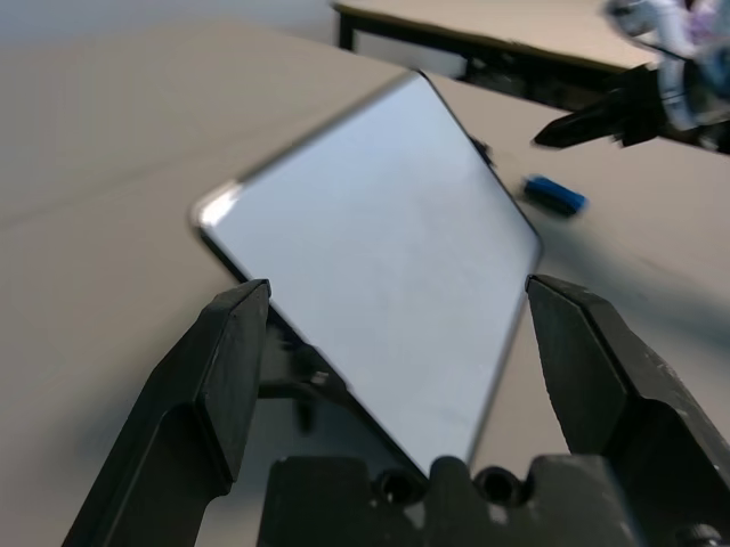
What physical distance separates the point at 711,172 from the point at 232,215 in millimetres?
389

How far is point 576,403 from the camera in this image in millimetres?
90

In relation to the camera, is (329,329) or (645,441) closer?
(645,441)

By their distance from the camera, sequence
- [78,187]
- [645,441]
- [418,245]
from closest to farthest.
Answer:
[645,441] < [418,245] < [78,187]

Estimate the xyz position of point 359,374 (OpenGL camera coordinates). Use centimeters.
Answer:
(-0.2, -3.0, -13.6)

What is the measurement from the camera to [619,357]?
7.8 centimetres

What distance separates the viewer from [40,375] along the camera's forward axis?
0.175 m

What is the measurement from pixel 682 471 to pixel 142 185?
31.0cm

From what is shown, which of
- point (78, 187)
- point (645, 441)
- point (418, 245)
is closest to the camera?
point (645, 441)

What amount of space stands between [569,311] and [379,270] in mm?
76

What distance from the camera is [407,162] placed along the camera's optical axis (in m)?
0.197

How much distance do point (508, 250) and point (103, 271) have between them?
20.5 centimetres

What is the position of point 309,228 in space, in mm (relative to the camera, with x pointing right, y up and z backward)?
(-18, 15, -143)

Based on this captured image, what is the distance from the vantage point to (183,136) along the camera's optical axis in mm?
354

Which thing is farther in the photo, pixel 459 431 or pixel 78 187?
pixel 78 187

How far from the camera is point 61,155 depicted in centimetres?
31.7

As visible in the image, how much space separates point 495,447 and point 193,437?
123 mm

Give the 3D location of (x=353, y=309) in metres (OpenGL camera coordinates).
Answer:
(-0.004, -0.011, -0.144)

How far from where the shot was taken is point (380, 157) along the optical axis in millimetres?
184

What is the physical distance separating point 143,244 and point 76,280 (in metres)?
0.038

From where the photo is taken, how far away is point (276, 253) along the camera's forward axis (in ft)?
0.429

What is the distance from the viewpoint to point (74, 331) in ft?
0.634
